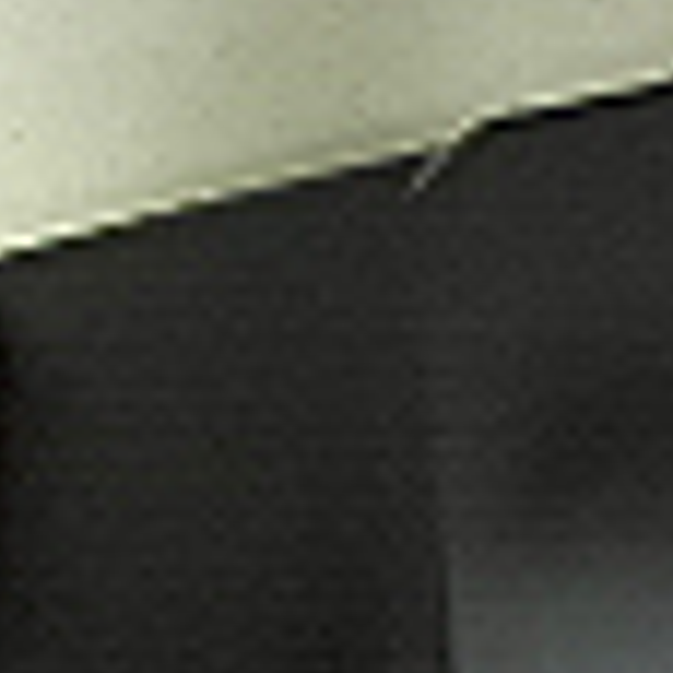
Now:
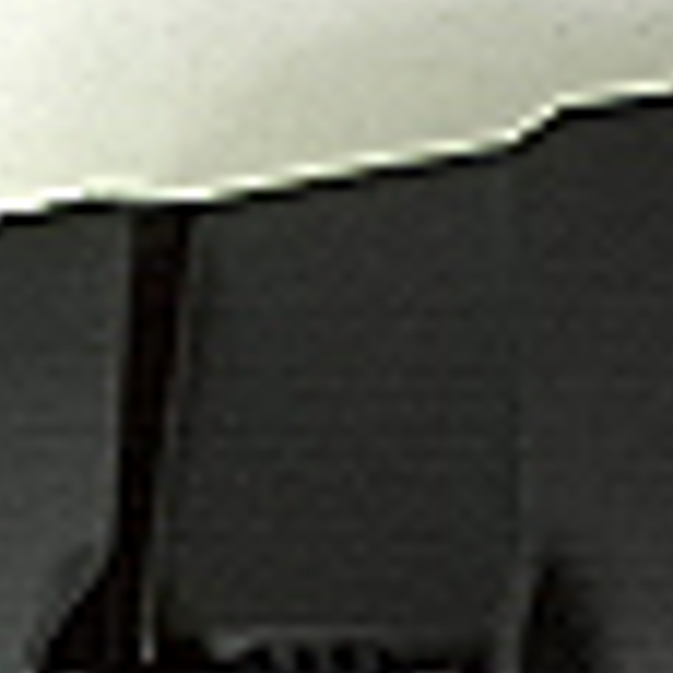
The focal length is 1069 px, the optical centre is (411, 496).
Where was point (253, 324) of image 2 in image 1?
[72, 469]
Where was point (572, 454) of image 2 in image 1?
out of view
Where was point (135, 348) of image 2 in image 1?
out of view
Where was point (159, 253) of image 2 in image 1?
out of view
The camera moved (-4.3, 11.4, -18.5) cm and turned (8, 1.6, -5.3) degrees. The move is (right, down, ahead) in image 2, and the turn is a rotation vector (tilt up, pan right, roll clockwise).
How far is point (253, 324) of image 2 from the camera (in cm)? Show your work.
Match in image 1: (72, 469)
Lens distortion: small
Without the rotation = (72, 469) rotated by (-8, -1.6, 5.3) degrees = (34, 586)
Shift in y = 586 - 324 = 262 px
Pixels from centre = 586 - 496 = 90 px
Depth = (focal length × move down - pixels from centre × move ahead) / shift = (1069 × 11.4 - 90 × (-18.5)) / 262 = (12186.6 - (-1665)) / 262 = 13851.6 / 262 = 52.9 cm
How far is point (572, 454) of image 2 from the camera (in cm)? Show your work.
Match in image 1: out of view, so can't triangulate
Estimated depth ≈ 41.5 cm
